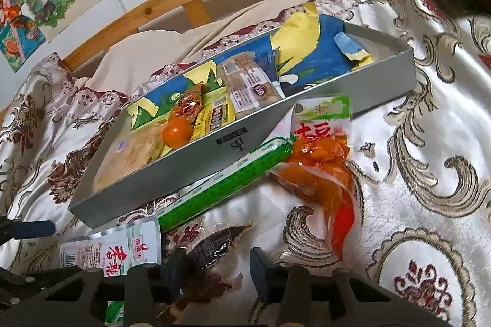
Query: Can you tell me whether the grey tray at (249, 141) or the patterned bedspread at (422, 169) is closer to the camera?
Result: the patterned bedspread
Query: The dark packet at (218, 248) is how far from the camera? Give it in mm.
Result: about 164 mm
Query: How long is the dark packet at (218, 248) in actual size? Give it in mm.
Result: about 36 mm
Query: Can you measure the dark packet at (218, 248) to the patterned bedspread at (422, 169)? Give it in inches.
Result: about 5.8 in
